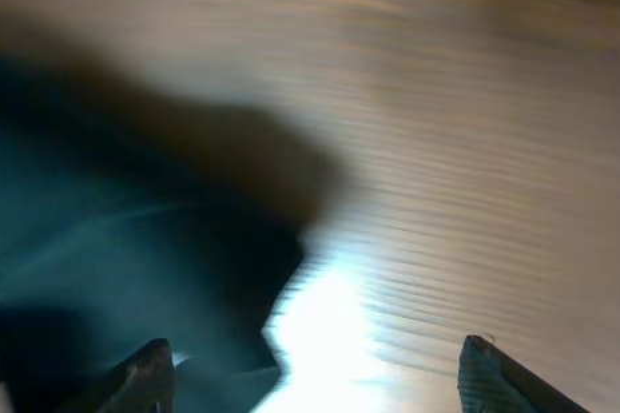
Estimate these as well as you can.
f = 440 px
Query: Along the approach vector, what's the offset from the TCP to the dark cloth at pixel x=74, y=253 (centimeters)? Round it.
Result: 9 centimeters.
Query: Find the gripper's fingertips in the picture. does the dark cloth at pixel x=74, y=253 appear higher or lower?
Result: Higher.
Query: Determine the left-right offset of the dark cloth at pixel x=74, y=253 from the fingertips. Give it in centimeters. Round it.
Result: 10 centimeters to the left.
